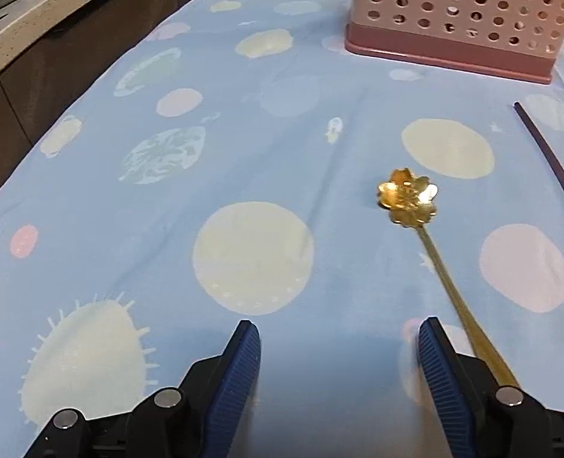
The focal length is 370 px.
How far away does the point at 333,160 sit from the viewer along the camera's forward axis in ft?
0.609

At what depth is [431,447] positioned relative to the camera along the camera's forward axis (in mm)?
101

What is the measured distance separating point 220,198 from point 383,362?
104 mm

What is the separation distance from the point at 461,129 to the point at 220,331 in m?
0.175

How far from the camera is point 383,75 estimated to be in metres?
0.238

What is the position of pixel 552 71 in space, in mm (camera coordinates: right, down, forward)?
(248, -152, 255)

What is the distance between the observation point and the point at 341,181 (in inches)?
6.94

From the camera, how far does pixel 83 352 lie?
0.433ft

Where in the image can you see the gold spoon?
(414, 212)

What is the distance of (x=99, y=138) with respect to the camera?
0.217 metres

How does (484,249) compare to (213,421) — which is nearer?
(213,421)

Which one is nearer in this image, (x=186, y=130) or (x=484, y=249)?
(x=484, y=249)

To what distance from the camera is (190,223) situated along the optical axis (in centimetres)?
16.7

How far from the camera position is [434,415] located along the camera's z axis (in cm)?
10.8

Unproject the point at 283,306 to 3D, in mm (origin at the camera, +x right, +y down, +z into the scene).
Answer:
(0, 30, 140)

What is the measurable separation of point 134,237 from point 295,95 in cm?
13.2

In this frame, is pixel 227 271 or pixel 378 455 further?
pixel 227 271

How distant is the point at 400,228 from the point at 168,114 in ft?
0.525
